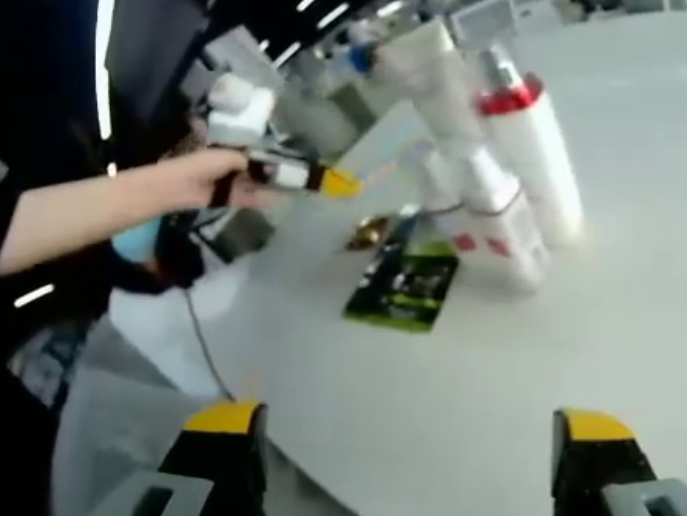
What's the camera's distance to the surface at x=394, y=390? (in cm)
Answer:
22.5 cm
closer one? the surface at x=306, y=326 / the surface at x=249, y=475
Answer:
The surface at x=249, y=475
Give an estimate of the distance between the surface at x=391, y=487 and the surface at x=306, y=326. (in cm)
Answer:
21.6 cm
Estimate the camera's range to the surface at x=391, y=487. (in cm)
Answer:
16.9 cm
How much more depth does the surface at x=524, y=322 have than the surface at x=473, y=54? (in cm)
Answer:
3.2 cm
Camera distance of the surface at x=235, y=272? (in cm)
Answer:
64.5 cm
